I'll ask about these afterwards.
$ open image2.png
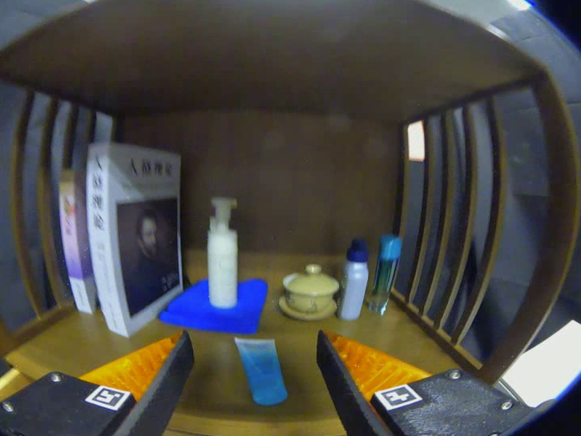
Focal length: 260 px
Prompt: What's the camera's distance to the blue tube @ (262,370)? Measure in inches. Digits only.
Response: 9.1

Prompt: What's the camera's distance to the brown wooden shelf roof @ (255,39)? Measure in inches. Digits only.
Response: 7.0

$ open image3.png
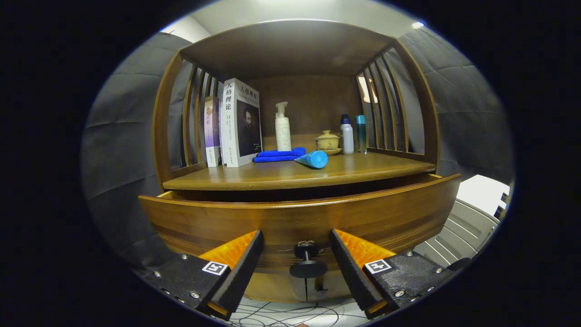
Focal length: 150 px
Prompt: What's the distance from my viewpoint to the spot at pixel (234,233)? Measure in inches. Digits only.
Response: 5.6

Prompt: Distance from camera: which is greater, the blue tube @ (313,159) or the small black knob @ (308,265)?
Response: blue tube

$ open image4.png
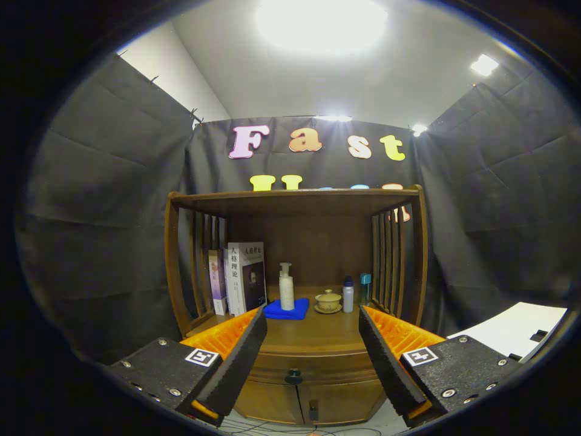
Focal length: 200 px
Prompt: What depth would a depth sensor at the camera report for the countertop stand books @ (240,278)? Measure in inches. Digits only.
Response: 19.2

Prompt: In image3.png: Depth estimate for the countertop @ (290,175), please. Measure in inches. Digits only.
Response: 9.2

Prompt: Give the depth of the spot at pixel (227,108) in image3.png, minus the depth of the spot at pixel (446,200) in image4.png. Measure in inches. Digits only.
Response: -25.5

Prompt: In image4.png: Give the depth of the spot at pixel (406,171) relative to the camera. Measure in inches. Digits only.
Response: 50.6

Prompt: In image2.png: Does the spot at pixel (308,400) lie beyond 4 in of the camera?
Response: Yep

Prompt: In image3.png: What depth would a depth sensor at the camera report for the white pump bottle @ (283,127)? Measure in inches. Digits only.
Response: 16.5

